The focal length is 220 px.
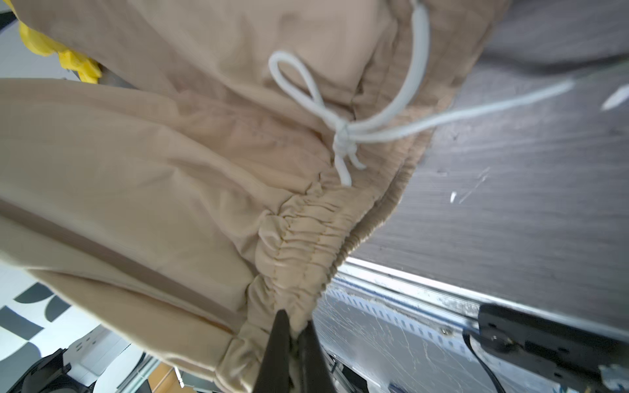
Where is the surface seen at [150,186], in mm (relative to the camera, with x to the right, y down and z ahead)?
(-133, -10, 195)

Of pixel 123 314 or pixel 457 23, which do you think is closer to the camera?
pixel 457 23

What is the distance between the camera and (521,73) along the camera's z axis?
3.80 inches

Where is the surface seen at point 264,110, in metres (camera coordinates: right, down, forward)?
(-0.032, -0.073, 0.195)

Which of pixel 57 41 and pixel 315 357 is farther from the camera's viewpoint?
pixel 57 41

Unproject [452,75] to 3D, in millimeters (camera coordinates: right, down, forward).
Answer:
(72, -55, 105)

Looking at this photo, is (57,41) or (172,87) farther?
(57,41)

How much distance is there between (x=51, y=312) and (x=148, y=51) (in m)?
0.722

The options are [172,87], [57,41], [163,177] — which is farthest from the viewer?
[57,41]

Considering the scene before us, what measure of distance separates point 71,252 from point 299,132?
19.2cm

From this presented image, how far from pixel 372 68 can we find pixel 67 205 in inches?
9.60

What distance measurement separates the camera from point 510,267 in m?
0.158

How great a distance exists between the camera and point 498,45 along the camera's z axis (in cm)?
9.5

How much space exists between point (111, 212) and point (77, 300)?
2.48 inches

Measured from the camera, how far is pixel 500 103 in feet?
0.346

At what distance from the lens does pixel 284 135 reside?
0.191 meters

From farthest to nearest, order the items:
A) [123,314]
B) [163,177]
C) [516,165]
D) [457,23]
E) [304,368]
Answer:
[163,177]
[123,314]
[516,165]
[457,23]
[304,368]

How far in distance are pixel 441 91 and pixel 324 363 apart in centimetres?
12.4

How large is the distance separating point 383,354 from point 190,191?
0.479 meters

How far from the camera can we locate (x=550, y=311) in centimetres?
16.1

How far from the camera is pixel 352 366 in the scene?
71.6cm

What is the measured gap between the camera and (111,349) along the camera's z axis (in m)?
0.420

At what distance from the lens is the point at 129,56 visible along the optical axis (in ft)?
0.898
